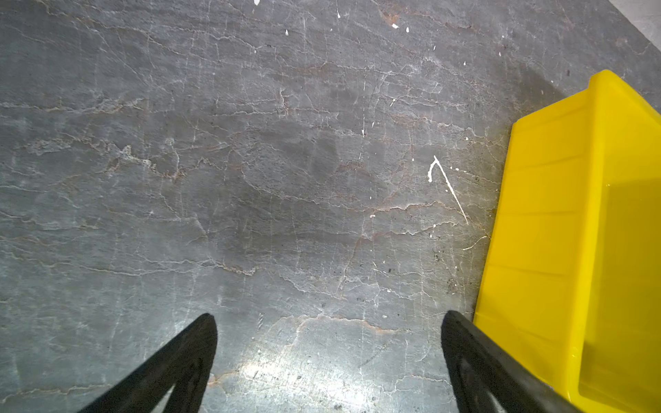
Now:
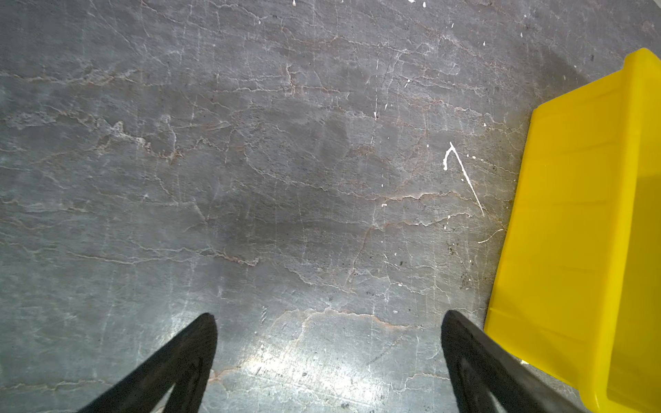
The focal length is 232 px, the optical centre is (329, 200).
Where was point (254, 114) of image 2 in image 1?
[250, 135]
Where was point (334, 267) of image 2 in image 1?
[326, 275]
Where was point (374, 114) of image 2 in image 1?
[362, 131]
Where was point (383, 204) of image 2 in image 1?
[372, 215]
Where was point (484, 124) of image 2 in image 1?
[467, 138]
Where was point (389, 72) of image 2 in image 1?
[376, 93]
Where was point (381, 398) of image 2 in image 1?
[372, 399]
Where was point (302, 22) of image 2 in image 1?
[294, 50]
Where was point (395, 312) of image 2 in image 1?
[384, 317]
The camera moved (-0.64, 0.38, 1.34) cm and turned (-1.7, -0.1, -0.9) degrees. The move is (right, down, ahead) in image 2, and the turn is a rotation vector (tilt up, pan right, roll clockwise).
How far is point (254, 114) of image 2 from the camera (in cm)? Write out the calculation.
In image 1: (250, 135)
Lens distortion: small
Without the rotation = (250, 135) rotated by (1.7, 0.1, 0.9) degrees = (251, 126)
Shift in y = 126 - 114 = 12 px
Pixels from centre = 126 - 200 = -74 px
Depth = (focal length × move down - pixels from centre × move ahead) / shift = (232 × 0.38 - (-74) × 1.34) / 12 = (88.16 - (-99.16)) / 12 = 187.32 / 12 = 15.6 cm
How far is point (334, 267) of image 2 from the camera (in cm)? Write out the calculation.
In image 1: (326, 275)
Lens distortion: small
Without the rotation = (326, 275) rotated by (1.7, 0.1, 0.9) degrees = (325, 267)
Shift in x = 325 - 334 = -9 px, too small to triangulate
Depth by eye ≈ 16.8 cm
